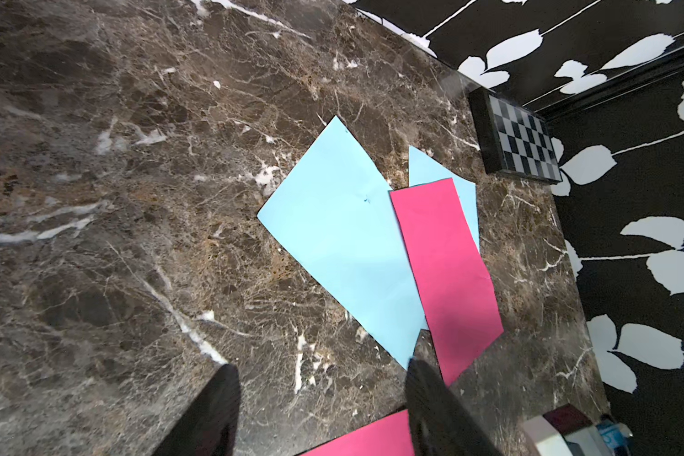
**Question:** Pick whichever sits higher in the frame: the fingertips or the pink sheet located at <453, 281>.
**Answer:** the pink sheet located at <453, 281>

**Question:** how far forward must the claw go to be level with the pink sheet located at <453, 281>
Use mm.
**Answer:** about 238 millimeters

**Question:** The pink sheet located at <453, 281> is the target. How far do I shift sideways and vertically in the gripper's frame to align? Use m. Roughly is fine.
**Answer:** 0.17 meters right, 0.17 meters down

